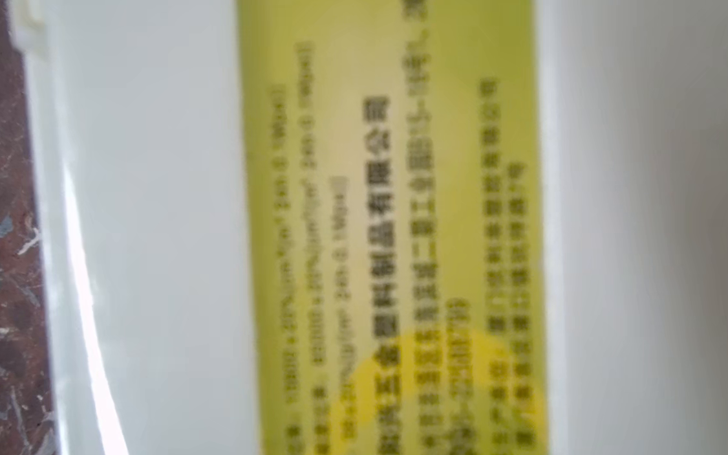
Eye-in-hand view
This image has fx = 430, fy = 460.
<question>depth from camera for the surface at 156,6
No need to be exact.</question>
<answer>The depth is 48mm.</answer>
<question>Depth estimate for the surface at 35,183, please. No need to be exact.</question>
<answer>Somewhere near 158mm.</answer>
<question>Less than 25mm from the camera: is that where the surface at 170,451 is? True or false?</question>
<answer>False</answer>
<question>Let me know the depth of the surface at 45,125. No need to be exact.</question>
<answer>Looks like 49mm.</answer>
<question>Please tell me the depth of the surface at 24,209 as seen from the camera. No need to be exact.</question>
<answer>Close to 159mm.</answer>
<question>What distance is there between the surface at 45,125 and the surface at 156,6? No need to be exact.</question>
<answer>Straight line: 17mm.</answer>
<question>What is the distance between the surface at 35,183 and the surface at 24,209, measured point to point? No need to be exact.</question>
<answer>Somewhere around 10mm.</answer>
